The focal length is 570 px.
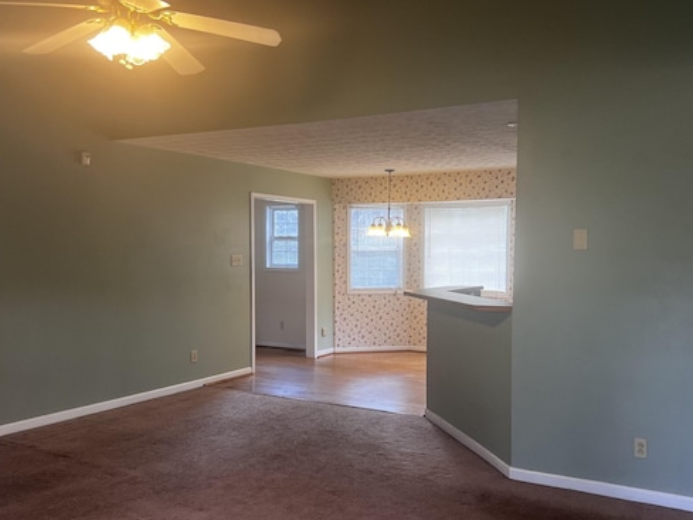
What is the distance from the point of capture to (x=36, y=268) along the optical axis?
4530mm

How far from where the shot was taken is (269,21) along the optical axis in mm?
4189

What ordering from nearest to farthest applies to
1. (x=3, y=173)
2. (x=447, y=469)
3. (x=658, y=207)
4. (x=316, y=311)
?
(x=658, y=207) < (x=447, y=469) < (x=3, y=173) < (x=316, y=311)

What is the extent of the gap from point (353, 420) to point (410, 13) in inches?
122

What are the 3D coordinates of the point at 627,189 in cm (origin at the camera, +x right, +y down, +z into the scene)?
(156, -39, 310)

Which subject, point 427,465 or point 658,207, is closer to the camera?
point 658,207

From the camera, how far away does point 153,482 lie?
11.3 feet

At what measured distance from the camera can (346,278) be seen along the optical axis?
7.92 meters

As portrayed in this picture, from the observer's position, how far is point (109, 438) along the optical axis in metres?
4.24

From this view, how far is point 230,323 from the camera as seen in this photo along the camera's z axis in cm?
624

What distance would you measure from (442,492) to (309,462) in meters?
0.93

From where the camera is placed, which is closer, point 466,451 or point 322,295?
point 466,451

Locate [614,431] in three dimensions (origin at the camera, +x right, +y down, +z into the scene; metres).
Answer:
(1.52, 0.97, 3.15)

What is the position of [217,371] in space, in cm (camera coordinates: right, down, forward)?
(-137, 120, 609)

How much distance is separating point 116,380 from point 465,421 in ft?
10.1

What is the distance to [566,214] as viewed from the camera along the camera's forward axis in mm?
3253

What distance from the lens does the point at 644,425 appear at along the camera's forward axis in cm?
307

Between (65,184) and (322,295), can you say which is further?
(322,295)

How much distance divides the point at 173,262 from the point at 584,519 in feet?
13.8

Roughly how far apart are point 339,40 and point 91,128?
7.73 feet

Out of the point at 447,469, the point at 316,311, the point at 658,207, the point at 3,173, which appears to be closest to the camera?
the point at 658,207

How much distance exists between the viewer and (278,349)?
8.21 metres

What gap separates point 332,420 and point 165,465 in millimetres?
1423
